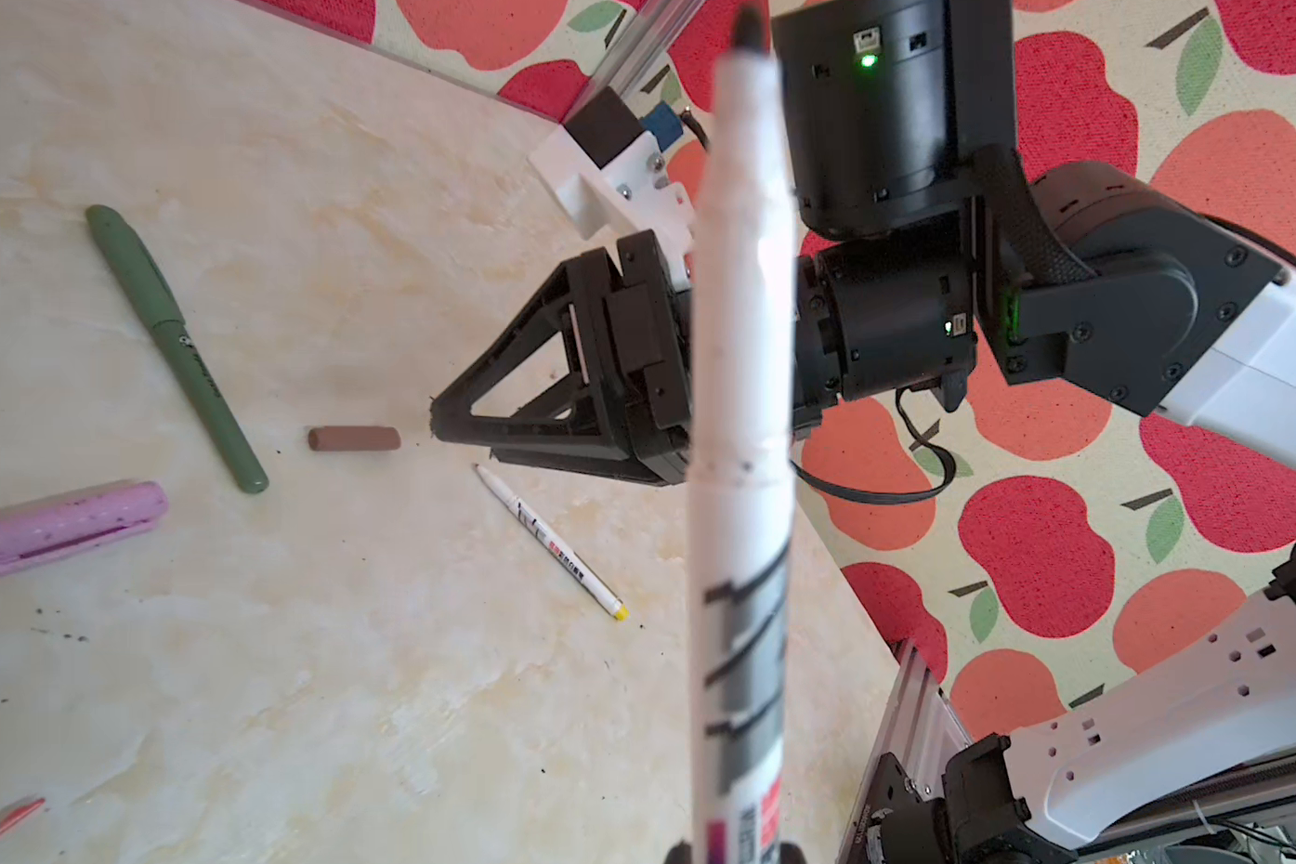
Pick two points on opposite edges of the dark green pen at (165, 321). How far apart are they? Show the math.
Real size: about 13.9 cm
Endpoints: (97, 205), (263, 489)
Size in the image = sqrt((263 - 97)^2 + (489 - 205)^2) = 329 px
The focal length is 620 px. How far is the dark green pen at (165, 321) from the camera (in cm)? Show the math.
Depth = focal length * real size / size in the image = 620 * 13.9 / 329 = 26.2 cm
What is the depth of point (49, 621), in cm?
21.5
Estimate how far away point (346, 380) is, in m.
0.35
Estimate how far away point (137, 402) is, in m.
0.27
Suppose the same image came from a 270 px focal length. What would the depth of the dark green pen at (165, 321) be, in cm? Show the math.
Depth = focal length * real size / size in the image = 270 * 13.9 / 329 = 11.4 cm
